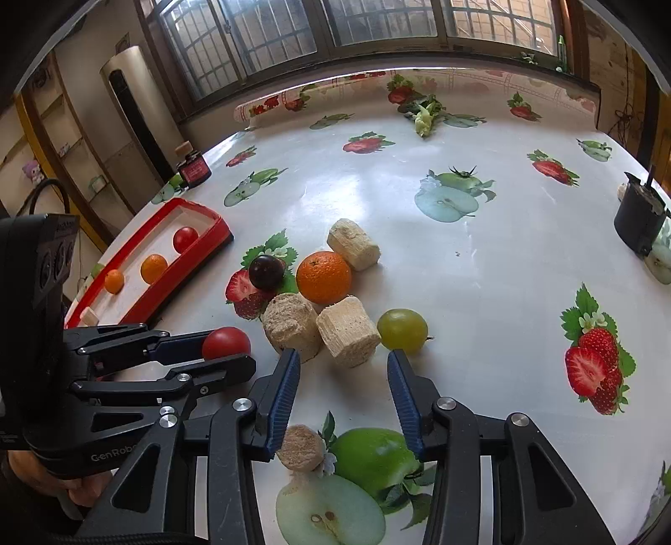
Cutting the photo along a vertical line between the dark grape at (266, 272) and the green grape at (402, 329), which half, left or right, would the dark grape at (266, 272) end up in?
Answer:
left
When swapping the dark grape at (266, 272) and the green grape at (402, 329), which object travels toward the left of the frame: the green grape at (402, 329) or the dark grape at (266, 272)?
Answer:
the green grape
